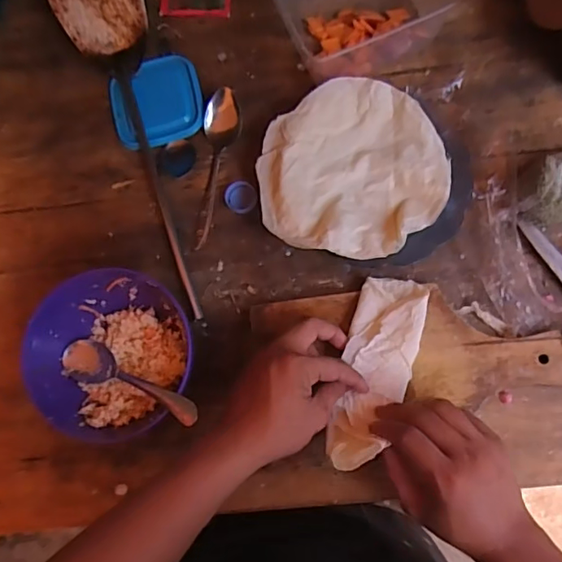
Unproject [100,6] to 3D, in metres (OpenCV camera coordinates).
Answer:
(-0.188, -0.285, 0.567)

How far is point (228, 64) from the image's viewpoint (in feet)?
1.919

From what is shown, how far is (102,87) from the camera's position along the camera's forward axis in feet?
1.920

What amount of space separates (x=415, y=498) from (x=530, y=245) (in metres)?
0.275

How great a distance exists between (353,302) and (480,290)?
0.416 feet

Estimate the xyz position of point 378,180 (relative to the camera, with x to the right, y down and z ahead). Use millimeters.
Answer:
(100, -102, 534)

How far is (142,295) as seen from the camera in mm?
514

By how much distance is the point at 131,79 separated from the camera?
1.893ft

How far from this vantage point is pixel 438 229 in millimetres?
527

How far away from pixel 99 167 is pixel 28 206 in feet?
0.283

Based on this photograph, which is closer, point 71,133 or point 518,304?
point 518,304

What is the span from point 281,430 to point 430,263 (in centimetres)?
23.4

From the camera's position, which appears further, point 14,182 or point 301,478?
point 14,182

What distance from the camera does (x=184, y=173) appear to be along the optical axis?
1.852ft

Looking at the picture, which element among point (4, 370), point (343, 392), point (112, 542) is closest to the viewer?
point (112, 542)

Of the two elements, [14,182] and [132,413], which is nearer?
[132,413]

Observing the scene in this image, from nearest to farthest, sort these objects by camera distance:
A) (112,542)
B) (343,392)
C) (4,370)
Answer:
(112,542), (343,392), (4,370)

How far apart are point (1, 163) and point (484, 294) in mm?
532

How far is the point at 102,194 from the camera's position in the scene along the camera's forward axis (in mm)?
572

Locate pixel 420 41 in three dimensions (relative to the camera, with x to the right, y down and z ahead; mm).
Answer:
(148, -251, 555)

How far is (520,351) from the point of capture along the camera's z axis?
0.485 meters

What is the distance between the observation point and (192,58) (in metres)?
0.585

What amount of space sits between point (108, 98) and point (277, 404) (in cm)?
39.0
